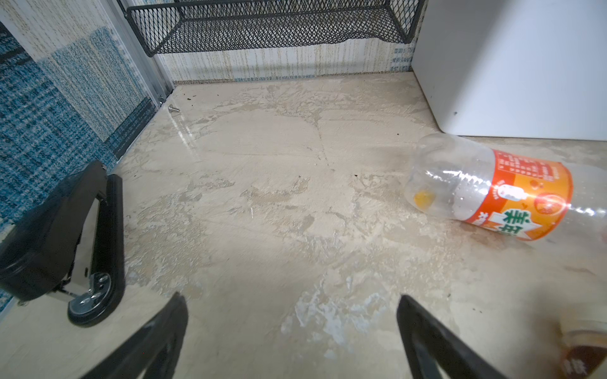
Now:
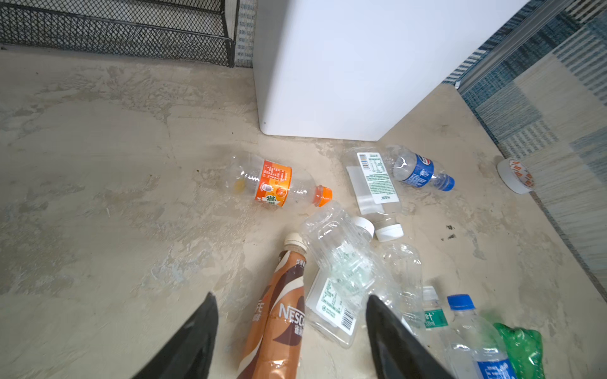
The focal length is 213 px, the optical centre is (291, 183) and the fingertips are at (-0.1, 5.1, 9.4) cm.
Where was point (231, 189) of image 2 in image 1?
[409, 203]
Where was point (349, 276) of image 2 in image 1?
out of view
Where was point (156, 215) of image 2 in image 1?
[304, 225]
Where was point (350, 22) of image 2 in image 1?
out of view
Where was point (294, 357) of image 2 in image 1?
out of view
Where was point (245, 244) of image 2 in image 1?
[454, 303]
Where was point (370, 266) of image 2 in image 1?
out of view
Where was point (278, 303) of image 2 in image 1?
out of view
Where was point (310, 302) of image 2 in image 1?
out of view
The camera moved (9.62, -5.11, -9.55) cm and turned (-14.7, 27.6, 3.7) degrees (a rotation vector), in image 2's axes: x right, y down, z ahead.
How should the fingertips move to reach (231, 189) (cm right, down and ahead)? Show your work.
In image 1: (409, 203)
Lens distortion: small
Without the rotation = (409, 203) rotated by (14.7, -27.6, -3.7) degrees = (296, 144)
Disparity in x = 296 - 231 = 65 px
Pixels from centre = 296 - 291 = 5 px
Depth = (focal length * move right - pixels from centre * move ahead) / disparity = (213 * 9.62 - 5 * (-9.55)) / 65 = (2049.06 - (-47.75)) / 65 = 2096.81 / 65 = 32.3 cm
Right of the camera = (x - centre x) * depth / focal length = (231 - 291) * 32.3 / 213 = -9.1 cm
Down from the camera = (y - centre y) * depth / focal length = (189 - 183) * 32.3 / 213 = 0.9 cm
Offset = (right, down, depth) - fingertips = (-9.1, 0.9, 32.3) - (-0.1, 5.1, 9.4) = (-9.0, -4.2, 22.9) cm
Is that point where the fingertips would close? no
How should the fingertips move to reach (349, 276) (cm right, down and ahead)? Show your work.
In image 1: out of view, so can't triangulate
Depth by eye: about 27.6 cm
Right of the camera: about 7.5 cm
Down from the camera: about 11.3 cm
Offset = (right, down, depth) - fingertips = (7.5, 11.3, 27.6) - (-0.1, 5.1, 9.4) = (7.6, 6.2, 18.2) cm
Is that point where the fingertips would close? no
